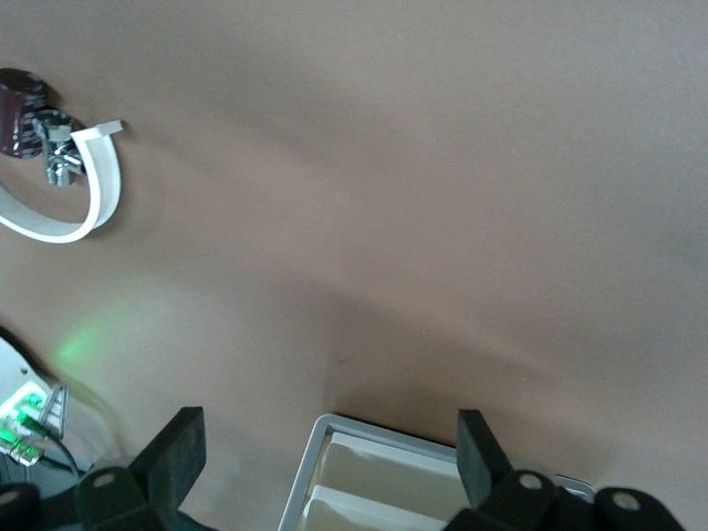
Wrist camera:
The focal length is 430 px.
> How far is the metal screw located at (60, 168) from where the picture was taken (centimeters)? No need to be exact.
34 centimeters.
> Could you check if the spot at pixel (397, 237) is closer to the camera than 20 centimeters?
No.
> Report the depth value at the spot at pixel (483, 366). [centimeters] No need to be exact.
37 centimeters.
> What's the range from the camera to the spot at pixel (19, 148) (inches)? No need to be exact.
13 inches.
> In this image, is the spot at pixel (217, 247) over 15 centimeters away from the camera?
Yes.
